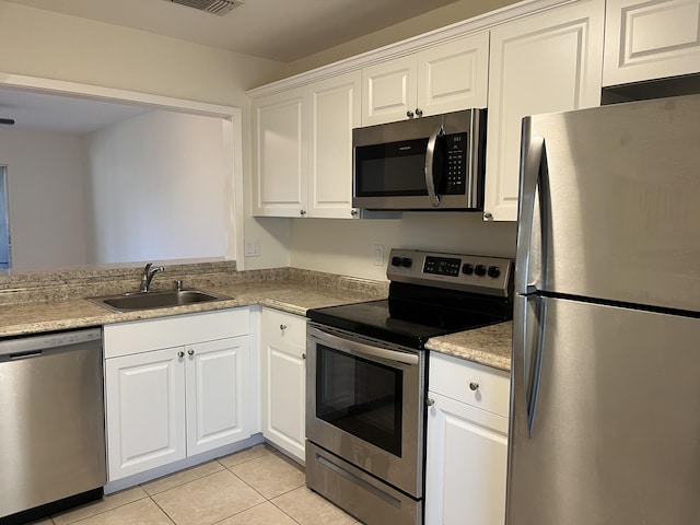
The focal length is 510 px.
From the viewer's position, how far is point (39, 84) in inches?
101

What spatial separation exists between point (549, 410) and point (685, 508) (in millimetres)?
343

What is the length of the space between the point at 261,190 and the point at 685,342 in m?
2.63

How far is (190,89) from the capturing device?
3.11 meters

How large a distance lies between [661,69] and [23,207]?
7974mm

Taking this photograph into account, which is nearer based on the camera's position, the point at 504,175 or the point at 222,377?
the point at 504,175

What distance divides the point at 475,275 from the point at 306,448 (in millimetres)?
1179

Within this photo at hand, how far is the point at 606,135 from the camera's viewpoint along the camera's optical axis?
120cm

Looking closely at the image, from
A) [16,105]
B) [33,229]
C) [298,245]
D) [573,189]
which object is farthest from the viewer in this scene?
[33,229]

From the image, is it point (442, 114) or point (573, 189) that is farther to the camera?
point (442, 114)

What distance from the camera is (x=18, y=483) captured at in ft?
7.16

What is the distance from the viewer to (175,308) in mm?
2562

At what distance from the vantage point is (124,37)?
2826 mm

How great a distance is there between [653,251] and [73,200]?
26.7 ft

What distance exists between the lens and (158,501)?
2449mm

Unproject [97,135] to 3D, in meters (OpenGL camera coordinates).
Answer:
(-3.44, 1.74, -6.96)

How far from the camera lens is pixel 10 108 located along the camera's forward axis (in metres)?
5.51

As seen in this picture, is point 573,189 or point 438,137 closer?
point 573,189

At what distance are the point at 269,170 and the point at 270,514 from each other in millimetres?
1955

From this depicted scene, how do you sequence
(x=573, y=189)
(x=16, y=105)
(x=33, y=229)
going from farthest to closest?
(x=33, y=229) > (x=16, y=105) > (x=573, y=189)

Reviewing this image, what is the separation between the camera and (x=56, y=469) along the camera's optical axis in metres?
2.27

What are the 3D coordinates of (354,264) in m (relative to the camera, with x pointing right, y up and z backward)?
(0.03, -0.01, -3.11)

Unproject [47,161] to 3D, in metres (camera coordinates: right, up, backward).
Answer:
(-4.39, 1.47, -7.39)
